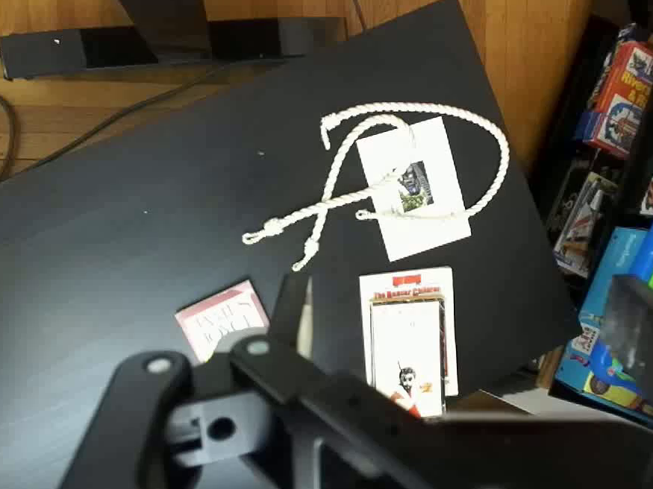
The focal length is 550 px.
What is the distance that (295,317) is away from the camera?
0.132 meters

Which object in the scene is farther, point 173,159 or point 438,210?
point 438,210

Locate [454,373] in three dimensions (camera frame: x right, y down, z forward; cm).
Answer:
(19.1, 19.1, 80.5)

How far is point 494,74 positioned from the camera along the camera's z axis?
1316mm

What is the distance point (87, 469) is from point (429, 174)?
72.8cm

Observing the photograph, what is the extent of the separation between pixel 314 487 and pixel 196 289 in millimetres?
670

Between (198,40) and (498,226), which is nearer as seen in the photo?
(498,226)

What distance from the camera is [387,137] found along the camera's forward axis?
0.760m

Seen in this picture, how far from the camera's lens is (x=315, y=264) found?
0.768 metres

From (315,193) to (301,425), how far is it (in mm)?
670

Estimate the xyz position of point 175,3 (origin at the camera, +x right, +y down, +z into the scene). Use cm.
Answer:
(-19.7, -31.8, 72.8)

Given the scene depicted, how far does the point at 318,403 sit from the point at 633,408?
40.58 inches

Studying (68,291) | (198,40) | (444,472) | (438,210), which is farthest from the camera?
(198,40)

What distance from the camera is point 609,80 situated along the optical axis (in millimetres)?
1196

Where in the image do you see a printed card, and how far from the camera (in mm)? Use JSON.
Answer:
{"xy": [431, 233], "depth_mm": 789}

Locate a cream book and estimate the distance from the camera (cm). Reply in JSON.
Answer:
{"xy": [407, 346], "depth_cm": 77.4}

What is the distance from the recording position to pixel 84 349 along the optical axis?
73.5 cm

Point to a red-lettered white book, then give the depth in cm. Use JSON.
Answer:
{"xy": [406, 285], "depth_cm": 78.3}

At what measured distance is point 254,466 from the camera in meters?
0.115

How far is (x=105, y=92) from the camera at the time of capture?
1141 millimetres
